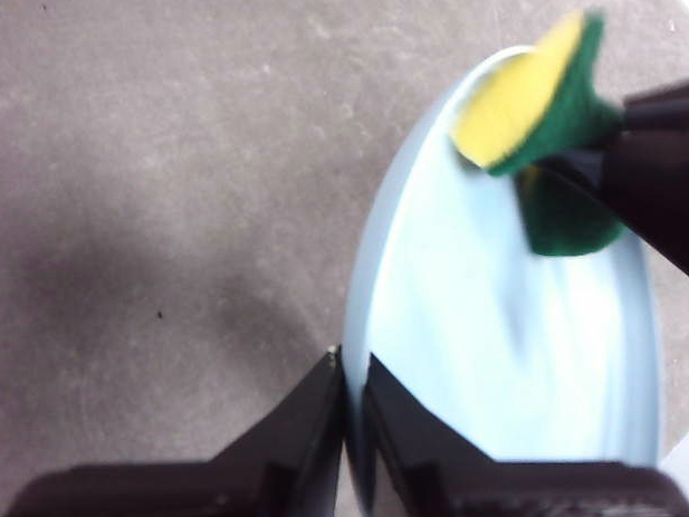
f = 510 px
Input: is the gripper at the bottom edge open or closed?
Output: It's closed on the rim of the pale plate.
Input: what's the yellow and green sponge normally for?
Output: scrubbing dishes
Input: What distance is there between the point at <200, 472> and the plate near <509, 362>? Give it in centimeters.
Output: 14.3
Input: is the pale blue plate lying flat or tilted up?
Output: tilted up on edge
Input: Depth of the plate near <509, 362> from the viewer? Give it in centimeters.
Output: 17.8
